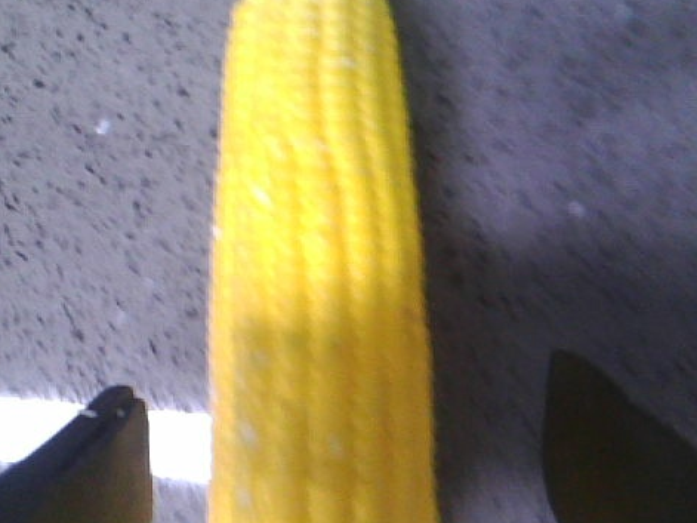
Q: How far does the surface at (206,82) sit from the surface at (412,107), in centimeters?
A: 5.8 centimeters.
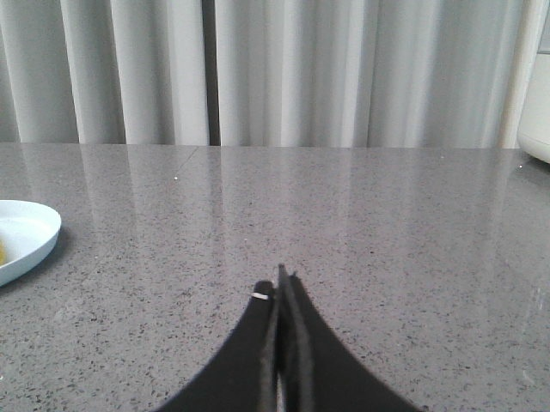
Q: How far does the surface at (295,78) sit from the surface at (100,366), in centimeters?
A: 57.4 centimeters.
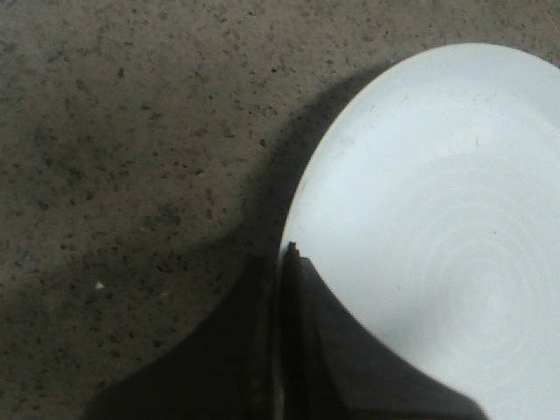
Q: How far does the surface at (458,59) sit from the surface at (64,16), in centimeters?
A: 14.6 centimeters.
